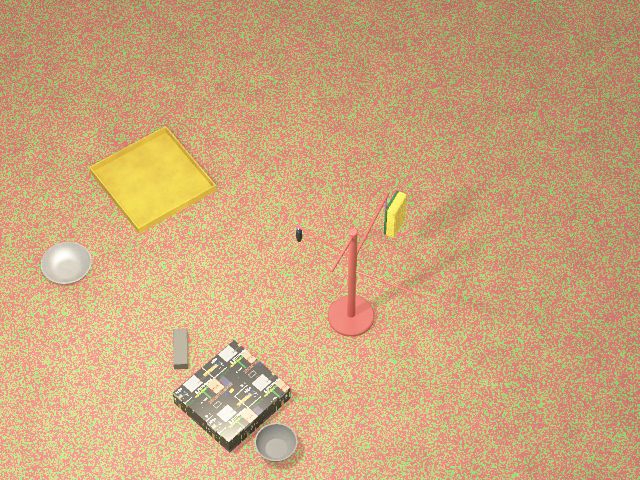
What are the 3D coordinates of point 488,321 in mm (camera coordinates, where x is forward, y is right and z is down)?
(3796, 396, 191)

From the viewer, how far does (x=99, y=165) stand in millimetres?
4045

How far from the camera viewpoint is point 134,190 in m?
4.012

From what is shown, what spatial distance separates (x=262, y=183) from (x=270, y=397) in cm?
64.0

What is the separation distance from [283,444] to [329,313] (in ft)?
1.164

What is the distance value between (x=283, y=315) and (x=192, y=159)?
0.505 meters

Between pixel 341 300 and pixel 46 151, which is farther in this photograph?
pixel 46 151

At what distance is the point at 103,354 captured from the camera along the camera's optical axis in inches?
147.43

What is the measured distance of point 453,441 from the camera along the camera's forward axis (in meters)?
3.615

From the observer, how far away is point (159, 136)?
411.0 cm

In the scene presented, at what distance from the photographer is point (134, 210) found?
3.977 metres

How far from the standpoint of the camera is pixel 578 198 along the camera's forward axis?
400.1 cm

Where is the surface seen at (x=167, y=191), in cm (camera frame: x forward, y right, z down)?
(401.0, -37.9, -12.0)

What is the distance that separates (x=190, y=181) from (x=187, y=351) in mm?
506

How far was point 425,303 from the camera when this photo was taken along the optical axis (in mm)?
3824

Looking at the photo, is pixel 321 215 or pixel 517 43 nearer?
pixel 321 215

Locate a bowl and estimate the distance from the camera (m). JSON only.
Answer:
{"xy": [275, 442], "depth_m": 3.609}

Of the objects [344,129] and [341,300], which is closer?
[341,300]

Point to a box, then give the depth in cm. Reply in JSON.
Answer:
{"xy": [231, 395], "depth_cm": 362.4}
